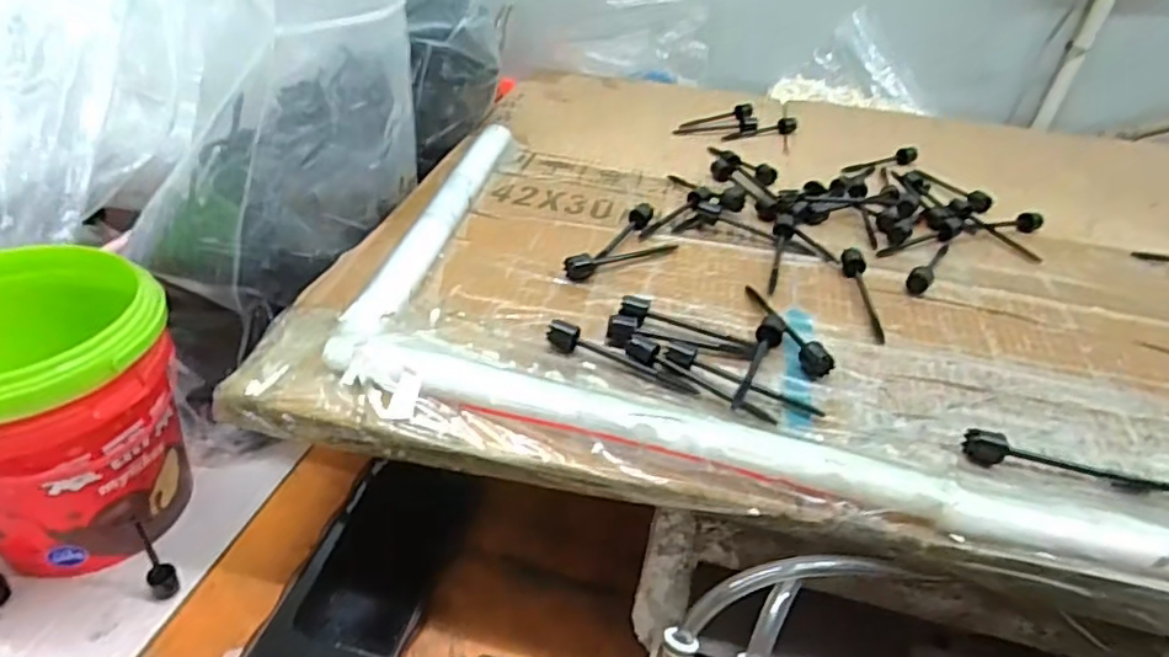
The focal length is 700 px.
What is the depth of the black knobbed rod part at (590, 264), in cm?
46.0
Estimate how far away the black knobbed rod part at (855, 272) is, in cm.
44.1
